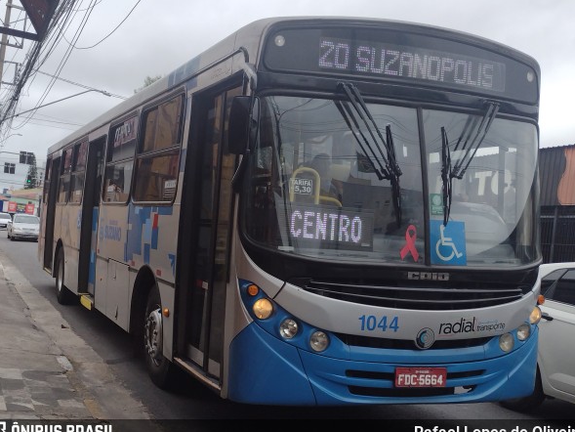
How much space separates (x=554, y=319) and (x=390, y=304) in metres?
2.60

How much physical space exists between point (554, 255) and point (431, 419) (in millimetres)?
12524

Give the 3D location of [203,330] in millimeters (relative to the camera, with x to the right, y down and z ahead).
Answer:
(-683, 933, 5680)

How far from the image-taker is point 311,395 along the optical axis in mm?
4704

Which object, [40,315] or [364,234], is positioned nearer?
[364,234]

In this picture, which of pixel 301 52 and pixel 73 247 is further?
pixel 73 247

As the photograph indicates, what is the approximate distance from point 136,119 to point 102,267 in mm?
2202

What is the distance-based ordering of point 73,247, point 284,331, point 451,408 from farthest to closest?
point 73,247
point 451,408
point 284,331

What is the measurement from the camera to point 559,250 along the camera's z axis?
58.0ft

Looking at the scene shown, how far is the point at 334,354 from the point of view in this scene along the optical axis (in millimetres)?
4730

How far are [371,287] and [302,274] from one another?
49cm

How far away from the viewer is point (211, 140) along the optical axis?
6080 mm

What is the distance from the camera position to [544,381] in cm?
657

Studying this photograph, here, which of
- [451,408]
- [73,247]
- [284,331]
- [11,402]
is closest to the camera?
[284,331]

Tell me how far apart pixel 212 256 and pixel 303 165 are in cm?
117

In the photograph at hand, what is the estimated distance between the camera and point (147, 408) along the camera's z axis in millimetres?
6474

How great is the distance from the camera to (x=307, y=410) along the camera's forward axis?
21.3 ft

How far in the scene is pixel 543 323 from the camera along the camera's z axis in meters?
6.71

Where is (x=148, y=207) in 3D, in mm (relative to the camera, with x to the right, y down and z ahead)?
(-1437, -86, 7235)

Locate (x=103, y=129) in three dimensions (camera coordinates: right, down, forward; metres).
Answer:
(-2.63, -1.24, 10.00)

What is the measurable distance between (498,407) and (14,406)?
475 cm

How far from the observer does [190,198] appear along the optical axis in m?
6.14
